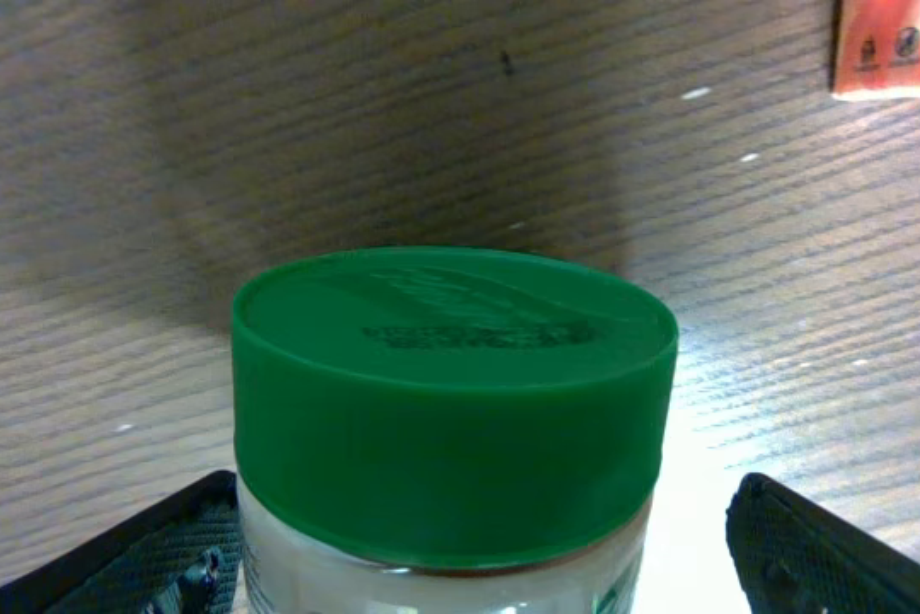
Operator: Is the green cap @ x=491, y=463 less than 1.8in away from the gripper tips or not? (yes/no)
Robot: Yes
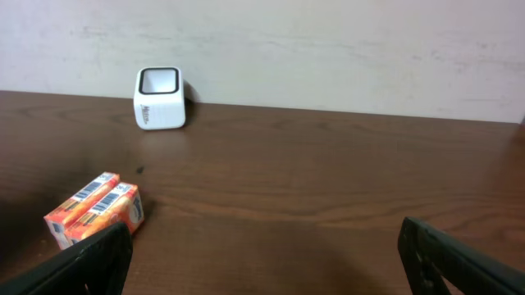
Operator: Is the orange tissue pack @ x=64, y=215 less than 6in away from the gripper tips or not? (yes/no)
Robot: No
